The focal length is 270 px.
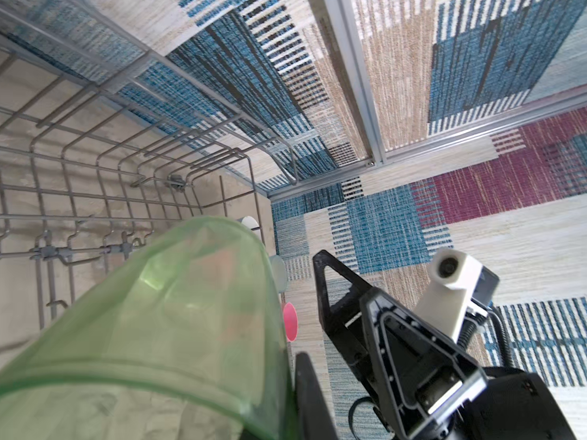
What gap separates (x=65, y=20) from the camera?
329 millimetres

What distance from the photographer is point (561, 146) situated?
2.126 ft

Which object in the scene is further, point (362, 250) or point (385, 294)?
point (362, 250)

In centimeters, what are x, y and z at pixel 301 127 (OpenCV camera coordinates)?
(1.8, -20.7, 63.0)

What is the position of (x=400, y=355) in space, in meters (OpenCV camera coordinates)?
(0.073, 0.086, 0.183)

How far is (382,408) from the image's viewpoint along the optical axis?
17.0 centimetres

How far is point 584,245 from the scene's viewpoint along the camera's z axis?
597mm

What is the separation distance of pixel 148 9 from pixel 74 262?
31.8cm

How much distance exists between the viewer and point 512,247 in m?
0.65

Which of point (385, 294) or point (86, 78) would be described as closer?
point (385, 294)

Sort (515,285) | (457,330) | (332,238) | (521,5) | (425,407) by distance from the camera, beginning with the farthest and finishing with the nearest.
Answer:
(332,238)
(515,285)
(521,5)
(457,330)
(425,407)

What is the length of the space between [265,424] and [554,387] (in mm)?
812

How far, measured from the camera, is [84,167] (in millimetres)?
366

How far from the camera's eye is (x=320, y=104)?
1.854 ft

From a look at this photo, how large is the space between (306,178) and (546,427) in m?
0.75

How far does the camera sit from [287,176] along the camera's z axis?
85.2 cm

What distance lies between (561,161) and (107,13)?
0.94 metres

